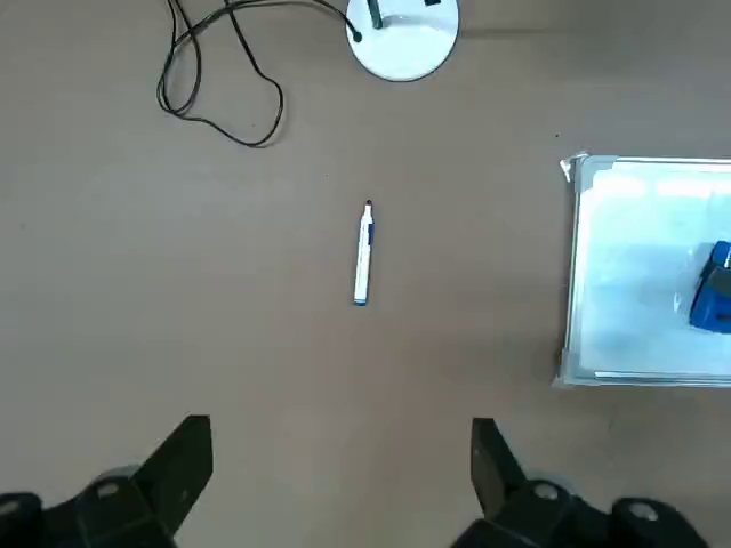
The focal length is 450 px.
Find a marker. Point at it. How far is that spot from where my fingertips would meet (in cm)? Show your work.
Where the fingertips would meet: pixel (344, 424), depth ≈ 15.6 cm
Marker: pixel (367, 222), depth ≈ 57.5 cm
Forward = object depth − fingertip depth = 57.5 − 15.6 = 41.9 cm
Right of the fingertips ≈ 0.8 cm
Down from the fingertips ≈ -12.6 cm
Total distance = √(forward² + right² + down²) = √(41.9² + 0.8² + (-12.6)²) = 43.8 cm
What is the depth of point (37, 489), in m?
0.63
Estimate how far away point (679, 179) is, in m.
0.55
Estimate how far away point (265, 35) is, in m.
0.56
